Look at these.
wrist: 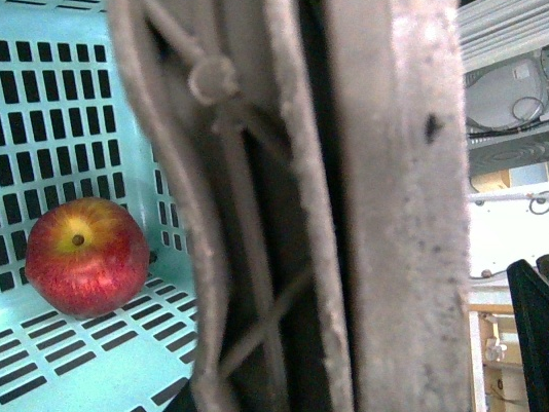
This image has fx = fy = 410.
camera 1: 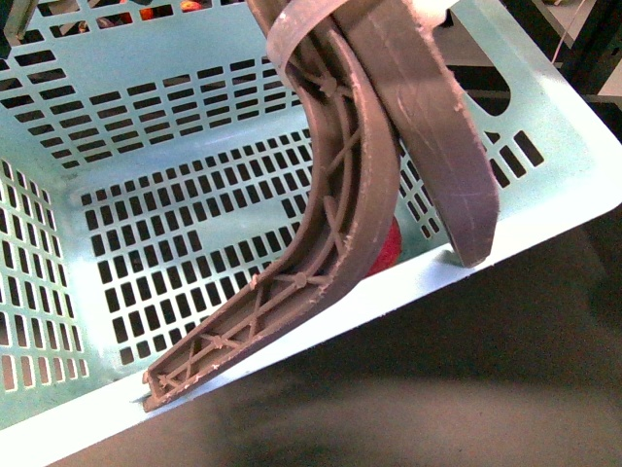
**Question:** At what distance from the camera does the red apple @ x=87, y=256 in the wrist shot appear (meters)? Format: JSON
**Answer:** {"answer_m": 0.246}

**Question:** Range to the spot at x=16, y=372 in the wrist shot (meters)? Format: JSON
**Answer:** {"answer_m": 0.236}

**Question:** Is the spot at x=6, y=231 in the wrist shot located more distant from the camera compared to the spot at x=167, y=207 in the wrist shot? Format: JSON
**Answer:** {"answer": false}

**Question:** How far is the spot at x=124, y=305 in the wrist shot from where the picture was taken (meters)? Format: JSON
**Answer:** {"answer_m": 0.283}

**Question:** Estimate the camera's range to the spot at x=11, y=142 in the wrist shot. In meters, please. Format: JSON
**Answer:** {"answer_m": 0.259}

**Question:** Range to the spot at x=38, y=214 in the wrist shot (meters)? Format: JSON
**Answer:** {"answer_m": 0.278}

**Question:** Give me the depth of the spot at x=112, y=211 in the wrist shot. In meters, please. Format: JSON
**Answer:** {"answer_m": 0.266}

